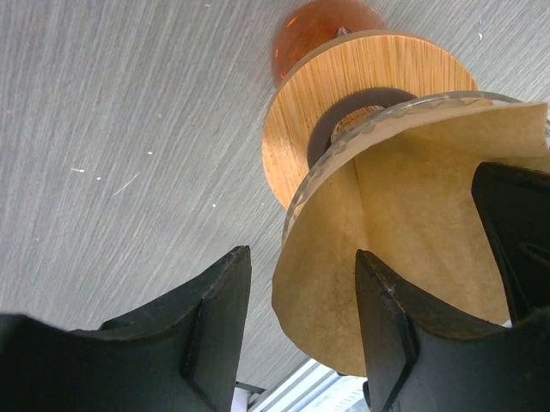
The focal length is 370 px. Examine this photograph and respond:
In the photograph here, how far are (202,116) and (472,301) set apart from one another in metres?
0.241

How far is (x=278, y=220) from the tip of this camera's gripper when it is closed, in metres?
0.218

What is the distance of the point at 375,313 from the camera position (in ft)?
0.321

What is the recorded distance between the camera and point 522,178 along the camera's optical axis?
10.7cm

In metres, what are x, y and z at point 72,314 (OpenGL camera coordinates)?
(-0.236, -0.128, -0.454)

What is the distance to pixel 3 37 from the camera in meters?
0.275

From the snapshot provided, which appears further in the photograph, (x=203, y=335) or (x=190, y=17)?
(x=190, y=17)

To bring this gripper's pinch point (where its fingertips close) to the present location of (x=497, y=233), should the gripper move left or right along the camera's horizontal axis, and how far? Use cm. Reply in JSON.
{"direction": "right", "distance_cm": 6.4}

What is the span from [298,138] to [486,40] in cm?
20.4

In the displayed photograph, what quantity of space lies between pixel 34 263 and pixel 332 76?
39.2 centimetres

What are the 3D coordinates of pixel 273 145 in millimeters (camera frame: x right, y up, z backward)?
(0, 26, -163)

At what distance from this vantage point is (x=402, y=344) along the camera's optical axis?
0.071 metres

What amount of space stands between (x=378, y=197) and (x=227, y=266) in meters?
0.080

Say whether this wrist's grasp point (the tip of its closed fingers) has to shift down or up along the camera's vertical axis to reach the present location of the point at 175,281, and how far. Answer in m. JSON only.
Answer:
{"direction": "down", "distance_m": 0.064}

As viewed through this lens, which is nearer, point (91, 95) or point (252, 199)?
point (91, 95)

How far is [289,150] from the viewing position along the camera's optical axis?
0.537 ft

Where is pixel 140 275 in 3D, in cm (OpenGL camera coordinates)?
(-14.4, -7.6, -41.5)

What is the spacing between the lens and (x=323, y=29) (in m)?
0.249

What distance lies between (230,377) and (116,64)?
0.833 feet

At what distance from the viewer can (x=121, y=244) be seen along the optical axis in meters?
0.388

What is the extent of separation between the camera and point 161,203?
358mm

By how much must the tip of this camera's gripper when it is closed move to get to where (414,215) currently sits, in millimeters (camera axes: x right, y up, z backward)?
(49, 15, -6)

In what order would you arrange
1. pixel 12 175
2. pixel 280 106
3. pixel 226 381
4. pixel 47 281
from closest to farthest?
1. pixel 226 381
2. pixel 280 106
3. pixel 12 175
4. pixel 47 281

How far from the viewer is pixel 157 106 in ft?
0.990

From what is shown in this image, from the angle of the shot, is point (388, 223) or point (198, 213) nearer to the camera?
point (388, 223)

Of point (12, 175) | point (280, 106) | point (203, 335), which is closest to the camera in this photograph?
point (203, 335)

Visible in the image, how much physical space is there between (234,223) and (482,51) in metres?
0.260
